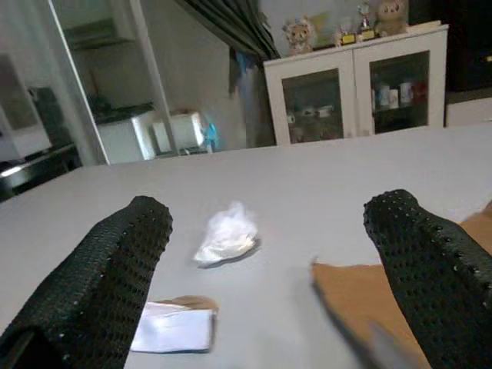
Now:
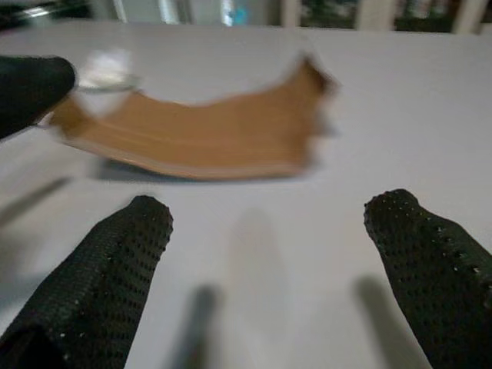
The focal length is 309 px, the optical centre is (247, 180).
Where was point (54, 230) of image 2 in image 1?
out of view
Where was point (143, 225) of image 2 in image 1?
on the gripper
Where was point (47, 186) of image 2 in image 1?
out of view
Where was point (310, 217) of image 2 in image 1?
out of view
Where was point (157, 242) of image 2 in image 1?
on the gripper
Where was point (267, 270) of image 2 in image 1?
out of view
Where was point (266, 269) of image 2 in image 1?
out of view
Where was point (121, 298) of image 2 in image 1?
on the gripper
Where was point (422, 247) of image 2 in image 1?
on the gripper
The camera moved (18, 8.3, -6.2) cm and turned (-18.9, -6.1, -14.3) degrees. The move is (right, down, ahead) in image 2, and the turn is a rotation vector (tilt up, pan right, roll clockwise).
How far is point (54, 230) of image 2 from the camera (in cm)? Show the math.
Match in image 1: out of view, so can't triangulate
Depth ≈ 18.9 cm
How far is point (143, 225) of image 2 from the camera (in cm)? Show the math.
Match in image 1: it moves with the camera, so can't triangulate
Depth ≈ 7.9 cm
